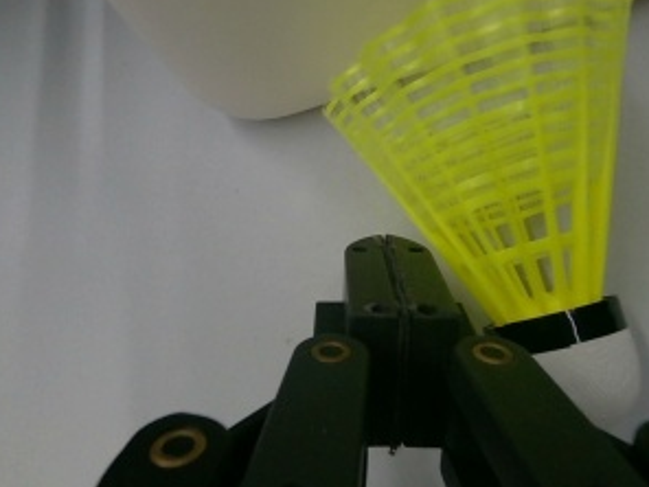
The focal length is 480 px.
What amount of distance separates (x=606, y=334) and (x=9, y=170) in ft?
0.666

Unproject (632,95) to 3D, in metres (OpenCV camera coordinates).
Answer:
(0.085, -0.041, 0.128)

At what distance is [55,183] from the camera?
0.175 metres

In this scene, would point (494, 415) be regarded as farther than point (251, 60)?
No

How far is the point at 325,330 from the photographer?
0.086m

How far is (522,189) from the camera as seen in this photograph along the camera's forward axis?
8.6cm

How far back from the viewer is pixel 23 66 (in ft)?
0.678

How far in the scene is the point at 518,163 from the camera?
0.281 ft

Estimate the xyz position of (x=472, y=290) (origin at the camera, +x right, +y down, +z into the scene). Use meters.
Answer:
(0.028, 0.009, 0.091)

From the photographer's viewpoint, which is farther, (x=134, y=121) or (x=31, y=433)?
(x=134, y=121)

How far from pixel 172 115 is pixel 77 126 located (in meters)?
0.041

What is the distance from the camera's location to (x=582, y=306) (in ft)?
0.268

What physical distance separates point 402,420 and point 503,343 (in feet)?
0.065

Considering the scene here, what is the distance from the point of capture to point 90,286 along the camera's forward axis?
0.152 m

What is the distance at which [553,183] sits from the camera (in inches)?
3.34

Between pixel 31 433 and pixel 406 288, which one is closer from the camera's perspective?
pixel 406 288

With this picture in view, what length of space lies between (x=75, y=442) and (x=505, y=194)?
0.129m

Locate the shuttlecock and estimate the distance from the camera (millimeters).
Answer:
(518, 163), 86 millimeters
